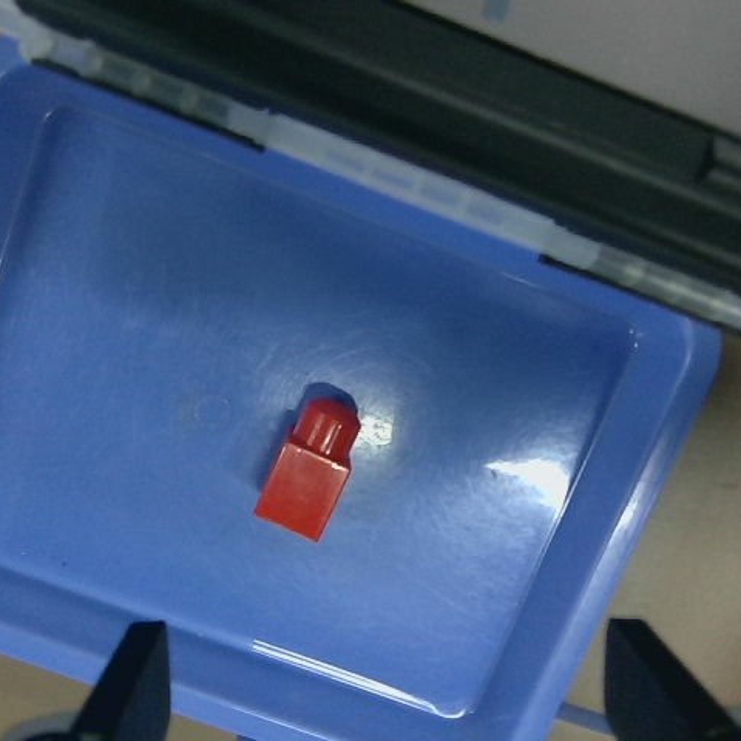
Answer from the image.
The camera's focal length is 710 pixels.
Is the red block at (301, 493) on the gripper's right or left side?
Left.
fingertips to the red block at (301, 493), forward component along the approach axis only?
Approximately 15.2 centimetres.
